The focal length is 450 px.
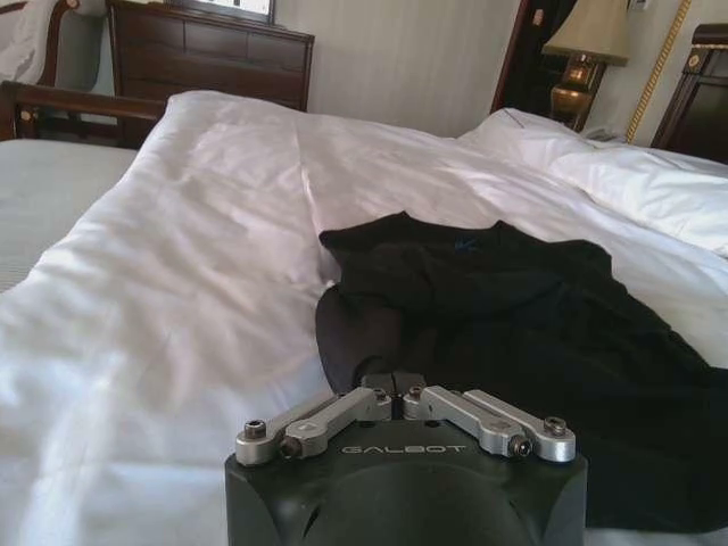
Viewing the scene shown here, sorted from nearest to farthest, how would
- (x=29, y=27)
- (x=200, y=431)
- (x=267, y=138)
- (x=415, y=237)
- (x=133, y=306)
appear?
(x=200, y=431) → (x=133, y=306) → (x=415, y=237) → (x=267, y=138) → (x=29, y=27)

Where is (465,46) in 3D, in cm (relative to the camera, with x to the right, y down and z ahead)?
(76.9, -180.0, 343.5)

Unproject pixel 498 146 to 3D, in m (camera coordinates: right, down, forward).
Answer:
(0.452, -0.454, 1.523)

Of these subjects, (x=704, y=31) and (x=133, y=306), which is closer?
(x=133, y=306)

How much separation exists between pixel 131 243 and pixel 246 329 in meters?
0.21

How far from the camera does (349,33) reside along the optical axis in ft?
10.57

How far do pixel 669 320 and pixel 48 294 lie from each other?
0.67 meters

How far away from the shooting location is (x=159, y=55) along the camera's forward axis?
2.62 metres

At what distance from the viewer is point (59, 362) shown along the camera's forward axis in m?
0.30

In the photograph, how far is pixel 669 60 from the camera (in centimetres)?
211.5

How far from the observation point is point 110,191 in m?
0.63

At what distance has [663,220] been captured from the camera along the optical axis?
2.992 feet

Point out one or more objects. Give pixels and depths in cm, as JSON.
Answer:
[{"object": "black cloth", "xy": [512, 320], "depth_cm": 41.9}]

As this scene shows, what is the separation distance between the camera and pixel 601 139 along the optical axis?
2.21 m

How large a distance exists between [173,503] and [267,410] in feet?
0.27

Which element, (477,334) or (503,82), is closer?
(477,334)

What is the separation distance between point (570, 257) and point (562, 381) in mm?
300

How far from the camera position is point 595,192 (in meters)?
1.10
